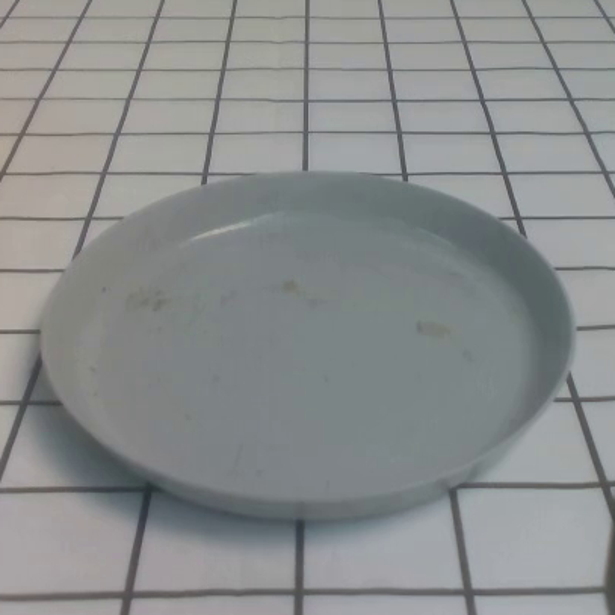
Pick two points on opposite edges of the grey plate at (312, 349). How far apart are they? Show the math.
Real span ≈ 19.0 cm
Edges: (41, 346), (573, 346)
Span in pixels = 573 − 41 = 532 px
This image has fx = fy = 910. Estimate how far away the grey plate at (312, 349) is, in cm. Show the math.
Distance = focal length × real span ÷ span in pixels = 910 × 19.0 ÷ 532 = 32.5 cm
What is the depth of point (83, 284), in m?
0.360
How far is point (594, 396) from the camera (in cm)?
33.7
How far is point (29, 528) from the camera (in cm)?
28.8
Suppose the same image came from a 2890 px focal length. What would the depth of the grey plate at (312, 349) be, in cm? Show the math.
Distance = focal length × real span ÷ span in pixels = 2890 × 19.0 ÷ 532 = 103.2 cm
